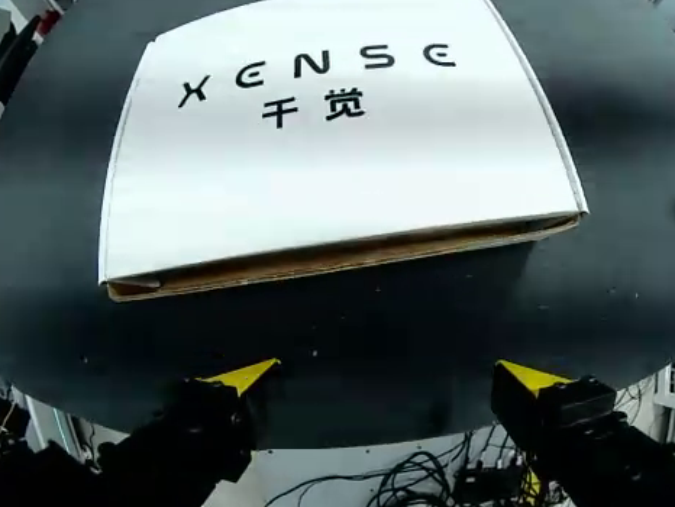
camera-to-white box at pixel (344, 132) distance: 0.099 m
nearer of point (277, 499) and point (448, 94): point (448, 94)
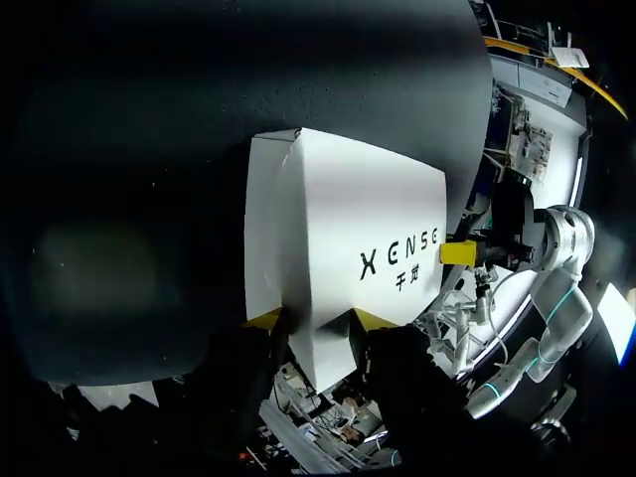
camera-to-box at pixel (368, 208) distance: 0.102 m
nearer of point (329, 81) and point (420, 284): point (329, 81)
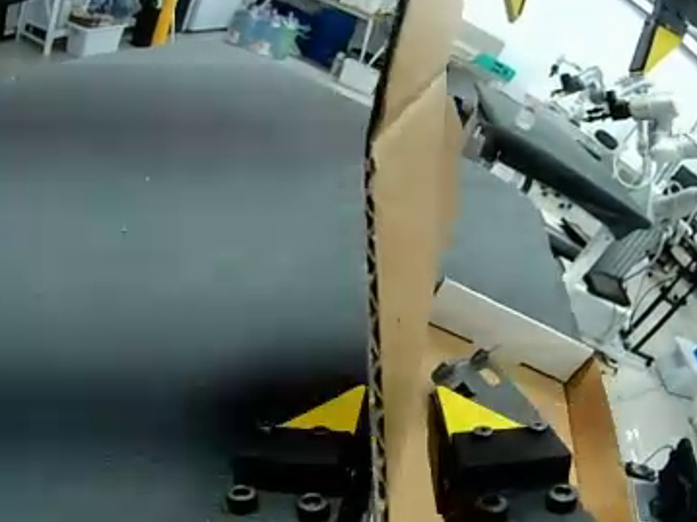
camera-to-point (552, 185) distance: 1.209 m
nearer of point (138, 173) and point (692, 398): point (138, 173)
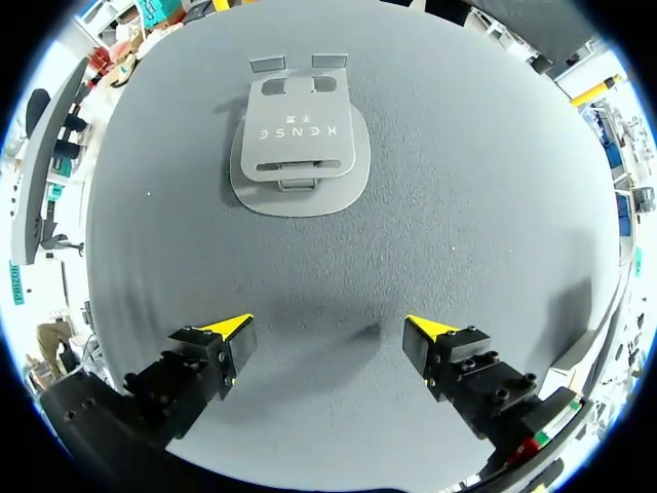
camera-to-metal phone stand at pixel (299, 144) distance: 0.100 m
